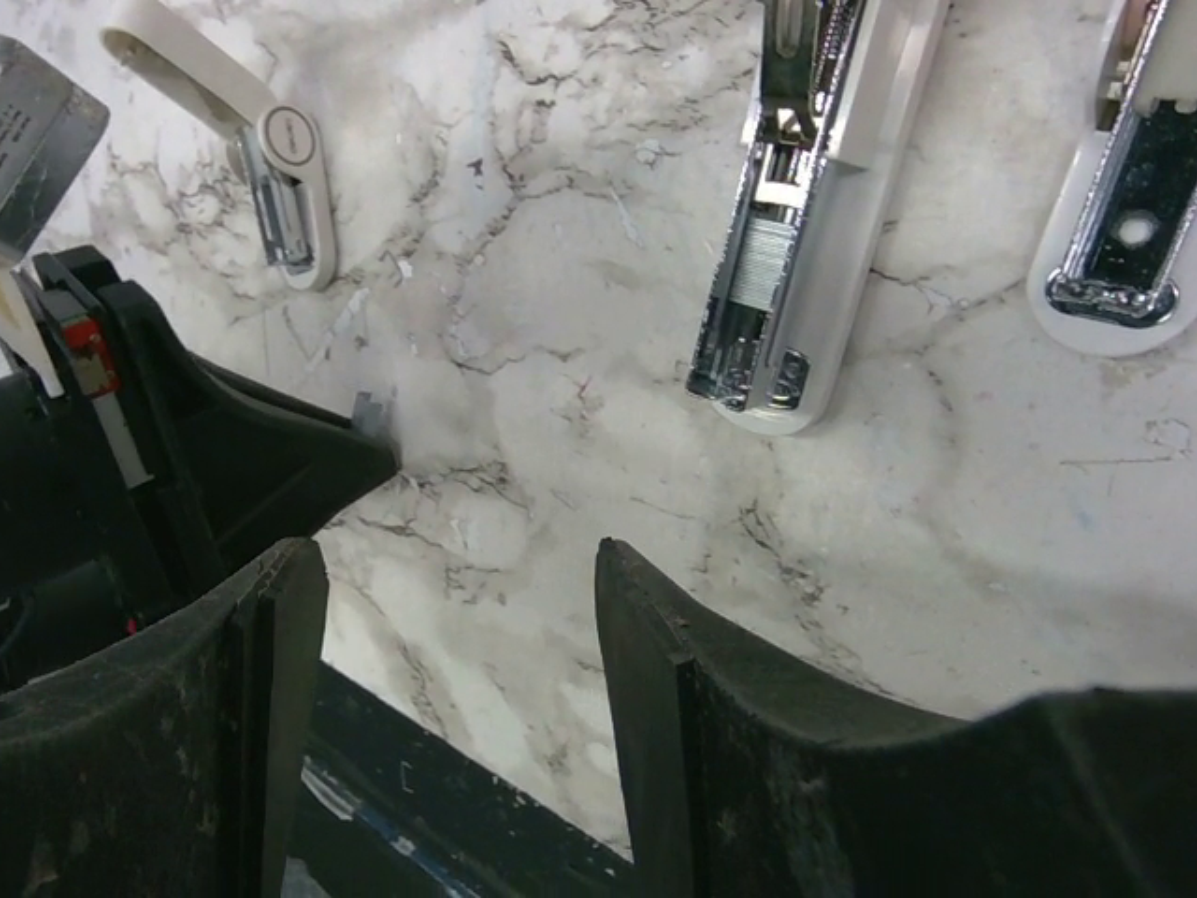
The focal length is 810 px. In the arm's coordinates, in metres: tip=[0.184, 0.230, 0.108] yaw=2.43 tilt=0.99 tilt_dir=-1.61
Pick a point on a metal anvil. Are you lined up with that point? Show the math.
Metal anvil: at (1156, 204)
Spot straight below the gripper: (714, 482)
Error right in the image ≈ 0.088 m
Error up in the image ≈ 0.060 m
Image right, in the arm's axes = (cos(yaw), sin(yaw)) = (cos(2.43), sin(2.43)) = (-0.757, 0.653)
Image up, in the arm's axes = (-sin(yaw), cos(yaw)) = (-0.653, -0.757)
Move = error right × image right + error up × image up = 0.088 × (-0.757, 0.653) + 0.060 × (-0.653, -0.757) = (-0.106, 0.012) m
Target = tip + move = (0.184, 0.230) + (-0.106, 0.012) = (0.078, 0.242) m
Length of the move = √((-0.106)² + 0.012²) = 0.107 m
Lined up (within 0.02 m)? 0.107 ≥ 0.02, so no
